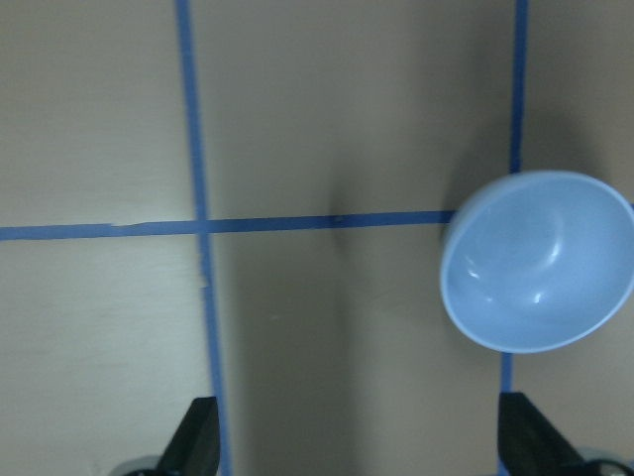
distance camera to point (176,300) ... 35.2 centimeters
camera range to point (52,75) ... 31.6 centimeters
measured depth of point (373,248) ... 36.0 centimeters
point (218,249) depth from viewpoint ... 34.8 centimeters
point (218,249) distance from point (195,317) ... 5.7 centimeters
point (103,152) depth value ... 32.8 centimeters
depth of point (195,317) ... 35.5 centimeters
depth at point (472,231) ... 35.8 centimeters
